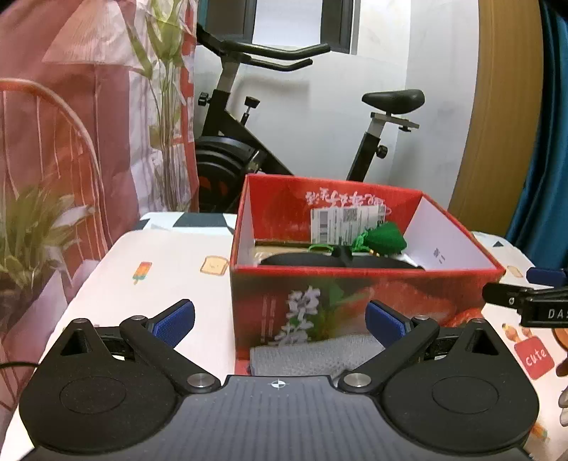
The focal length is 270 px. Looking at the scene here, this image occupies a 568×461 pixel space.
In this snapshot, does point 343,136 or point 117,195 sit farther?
point 343,136

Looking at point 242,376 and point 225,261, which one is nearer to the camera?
point 242,376

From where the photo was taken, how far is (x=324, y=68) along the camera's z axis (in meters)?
1.01

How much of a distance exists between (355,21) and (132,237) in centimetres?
129.5

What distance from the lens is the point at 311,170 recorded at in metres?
1.25

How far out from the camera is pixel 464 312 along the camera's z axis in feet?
0.82

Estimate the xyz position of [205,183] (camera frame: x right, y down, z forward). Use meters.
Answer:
(-0.281, -0.213, 0.974)

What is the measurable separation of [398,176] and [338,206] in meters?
0.95

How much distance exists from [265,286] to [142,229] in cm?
37.2

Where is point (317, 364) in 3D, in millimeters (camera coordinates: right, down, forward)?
(34, 109, 215)

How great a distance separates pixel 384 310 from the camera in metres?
0.12

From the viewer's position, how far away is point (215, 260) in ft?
1.36

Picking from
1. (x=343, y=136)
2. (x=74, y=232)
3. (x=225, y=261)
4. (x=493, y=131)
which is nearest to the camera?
(x=74, y=232)

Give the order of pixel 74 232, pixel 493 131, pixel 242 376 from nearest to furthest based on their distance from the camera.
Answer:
pixel 242 376 < pixel 74 232 < pixel 493 131

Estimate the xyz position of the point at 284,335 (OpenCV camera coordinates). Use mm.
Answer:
(5, 91, 243)

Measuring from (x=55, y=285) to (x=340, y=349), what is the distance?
357 millimetres

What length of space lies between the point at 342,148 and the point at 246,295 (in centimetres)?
114.3

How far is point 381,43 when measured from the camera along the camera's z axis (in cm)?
92.4

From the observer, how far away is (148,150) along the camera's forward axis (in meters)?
0.52

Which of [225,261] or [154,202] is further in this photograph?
[154,202]

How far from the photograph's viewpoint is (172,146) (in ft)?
2.07

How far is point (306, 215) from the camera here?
42.2 centimetres

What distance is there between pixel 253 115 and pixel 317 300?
1.10m
